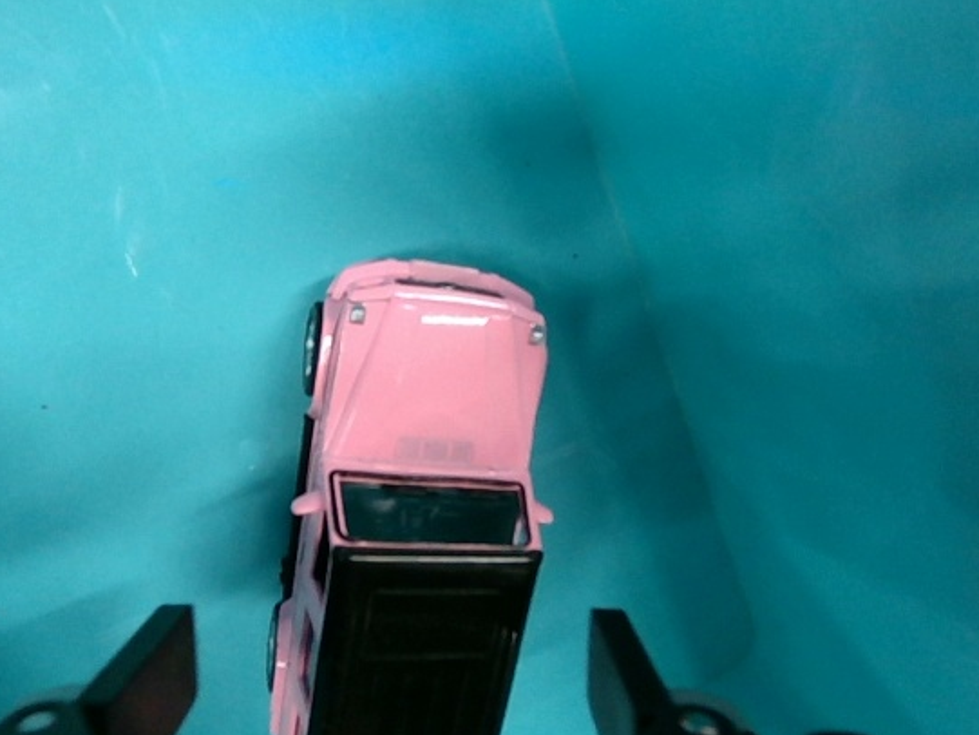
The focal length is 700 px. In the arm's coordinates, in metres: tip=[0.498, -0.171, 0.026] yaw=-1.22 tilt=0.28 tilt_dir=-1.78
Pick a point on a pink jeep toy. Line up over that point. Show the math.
Pink jeep toy: at (415, 551)
Where the gripper would land: (399, 627)
Offset right in the image ~ -0.001 m
Offset up in the image ~ 0.032 m
Image right, in the arm's axes = (cos(yaw), sin(yaw)) = (cos(-1.22), sin(-1.22)) = (0.344, -0.939)
Image up, in the arm's axes = (-sin(yaw), cos(yaw)) = (0.939, 0.344)
Move = offset right * image right + offset up * image up = -0.001 * (0.344, -0.939) + 0.032 * (0.939, 0.344) = (0.030, 0.012) m
Goal = tip + move = (0.498, -0.171) + (0.030, 0.012) = (0.528, -0.159) m
Distance to move = sqrt(0.030**2 + 0.012**2) = 0.032 m
Lined up before moving (within 0.02 m)? 0.032 >= 0.02, so no
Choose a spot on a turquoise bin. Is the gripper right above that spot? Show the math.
Turquoise bin: at (733, 151)
Where the gripper would land: (399, 627)
Offset right in the image ~ 0.061 m
Offset up in the image ~ 0.105 m
Image right, in the arm's axes = (cos(yaw), sin(yaw)) = (cos(-1.22), sin(-1.22)) = (0.344, -0.939)
Image up, in the arm's axes = (-sin(yaw), cos(yaw)) = (0.939, 0.344)
Move = offset right * image right + offset up * image up = 0.061 * (0.344, -0.939) + 0.105 * (0.939, 0.344) = (0.120, -0.021) m
Goal = tip + move = (0.498, -0.171) + (0.120, -0.021) = (0.618, -0.192) m
Distance to move = sqrt(0.120**2 + (-0.021)**2) = 0.122 m
Lined up (within 0.02 m)? 0.122 >= 0.02, so no
